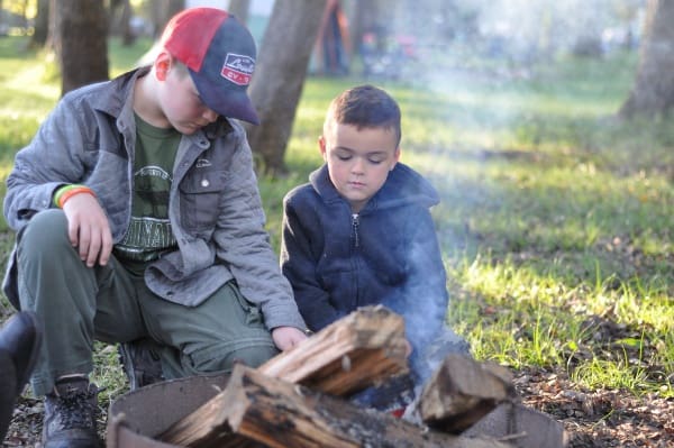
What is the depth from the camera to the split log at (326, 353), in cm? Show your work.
Edge pixels: (283, 380), (400, 315)
Actual span across the line of sight ≈ 31.4 cm
Apparent span = √((400 − 283)² + (380 − 315)²) = 134 px
Focal length ≈ 890 px
Depth = focal length × actual span / apparent span = 890 × 31.4 / 134 = 208.6 cm
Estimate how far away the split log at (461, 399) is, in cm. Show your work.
Edge pixels: (420, 394), (516, 394)
Actual span across the line of sight ≈ 23.2 cm
Apparent span = 516 − 420 = 96 px
Depth = focal length × actual span / apparent span = 890 × 23.2 / 96 = 215.1 cm
